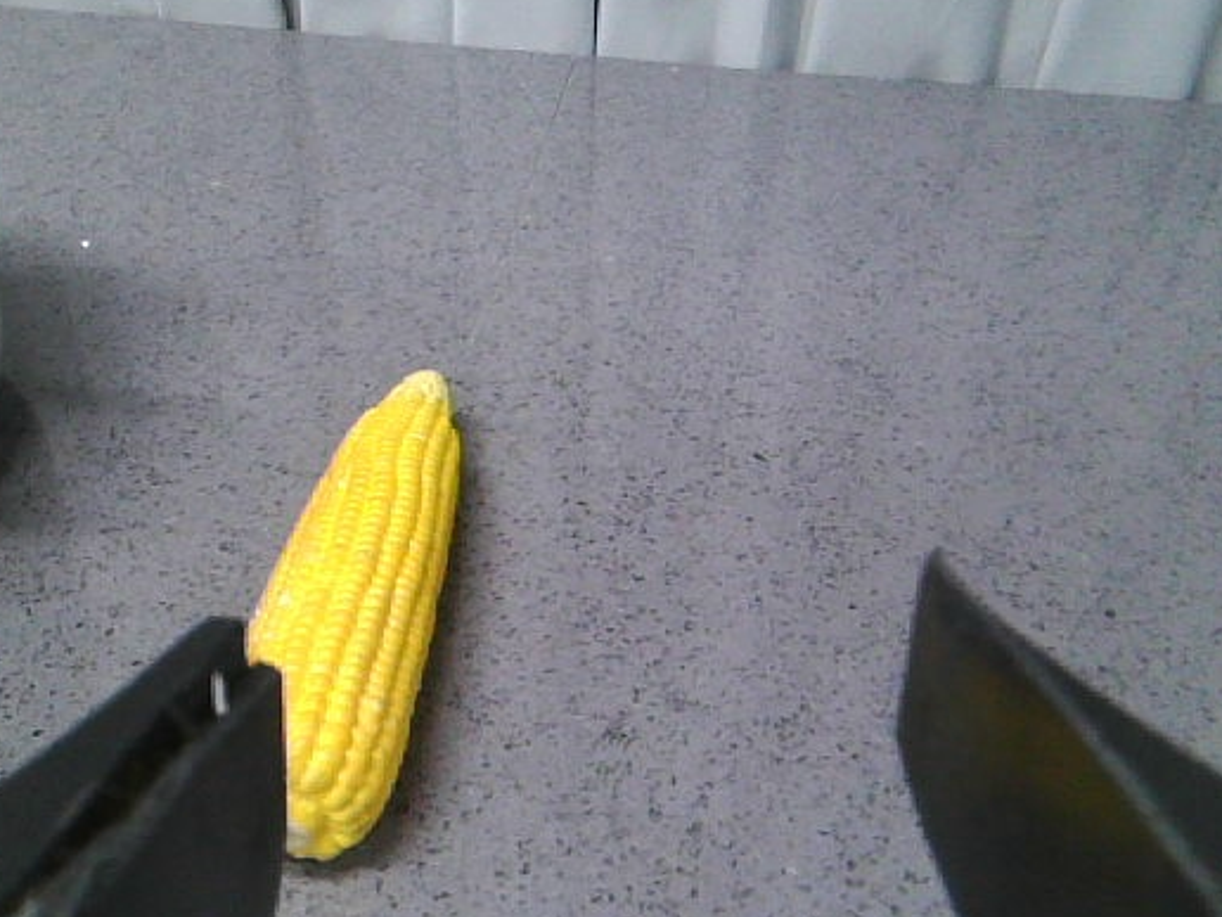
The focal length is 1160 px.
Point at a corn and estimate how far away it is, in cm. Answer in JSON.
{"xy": [342, 619], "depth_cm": 31.5}
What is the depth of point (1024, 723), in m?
0.089
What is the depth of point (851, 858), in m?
0.313
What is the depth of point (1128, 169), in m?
0.623
